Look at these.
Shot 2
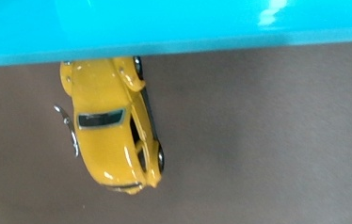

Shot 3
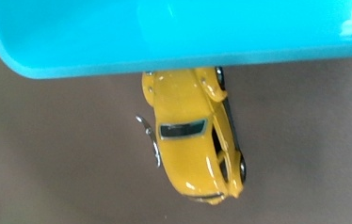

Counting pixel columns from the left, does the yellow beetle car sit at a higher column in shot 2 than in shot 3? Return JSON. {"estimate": "no"}
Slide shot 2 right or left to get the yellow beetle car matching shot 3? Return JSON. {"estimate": "right"}
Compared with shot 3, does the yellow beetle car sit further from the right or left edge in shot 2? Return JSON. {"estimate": "right"}
